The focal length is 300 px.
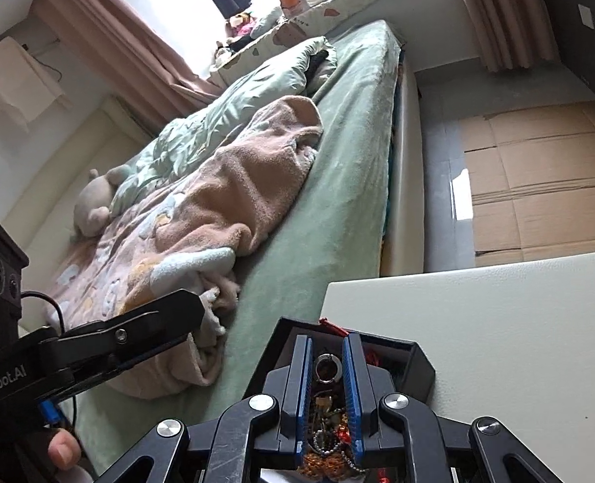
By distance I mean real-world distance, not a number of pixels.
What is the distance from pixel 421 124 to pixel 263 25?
4.525 feet

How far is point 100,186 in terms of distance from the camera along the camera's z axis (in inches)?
49.05

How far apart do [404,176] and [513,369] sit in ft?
1.726

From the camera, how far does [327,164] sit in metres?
0.444

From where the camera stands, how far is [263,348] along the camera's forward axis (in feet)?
0.927

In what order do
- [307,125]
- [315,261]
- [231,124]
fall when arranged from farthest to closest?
[231,124], [307,125], [315,261]

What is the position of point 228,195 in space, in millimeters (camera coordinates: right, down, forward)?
(-98, -65, 420)

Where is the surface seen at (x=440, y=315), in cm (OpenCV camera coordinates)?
(10.5, 5.4, 19.9)

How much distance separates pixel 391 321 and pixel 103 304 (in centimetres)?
50.3

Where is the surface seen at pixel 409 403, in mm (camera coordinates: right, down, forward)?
(30, 43, 69)

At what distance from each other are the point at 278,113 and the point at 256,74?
372mm

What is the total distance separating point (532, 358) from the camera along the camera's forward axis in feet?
0.453

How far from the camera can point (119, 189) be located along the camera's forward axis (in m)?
1.195

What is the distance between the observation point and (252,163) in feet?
1.395

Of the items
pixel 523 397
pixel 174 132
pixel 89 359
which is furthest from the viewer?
pixel 174 132

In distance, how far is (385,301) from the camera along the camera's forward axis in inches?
9.31

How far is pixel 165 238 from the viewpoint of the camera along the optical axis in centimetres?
41.6

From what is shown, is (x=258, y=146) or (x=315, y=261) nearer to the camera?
(x=315, y=261)

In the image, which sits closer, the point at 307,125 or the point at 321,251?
the point at 321,251

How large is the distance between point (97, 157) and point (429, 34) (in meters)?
2.190

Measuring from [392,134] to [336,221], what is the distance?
46.8cm

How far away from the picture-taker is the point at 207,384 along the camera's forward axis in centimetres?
28.0

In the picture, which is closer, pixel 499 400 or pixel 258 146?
pixel 499 400
